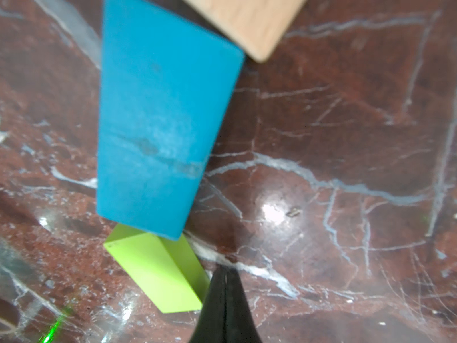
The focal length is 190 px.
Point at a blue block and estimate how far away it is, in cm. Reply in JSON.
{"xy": [171, 68], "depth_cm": 4.2}
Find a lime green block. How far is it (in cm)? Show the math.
Pixel: (159, 262)
Endpoints: (138, 285), (187, 241)
Apparent span = √((187 - 138)² + (285 - 241)²) = 66 px
Physical span ≈ 2.8 cm
Distance from the camera = focal length · physical span / apparent span = 190 · 2.8 / 66 = 8.1 cm
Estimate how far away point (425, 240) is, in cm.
7.9
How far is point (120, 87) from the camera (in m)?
0.04
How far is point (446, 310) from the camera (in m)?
0.10
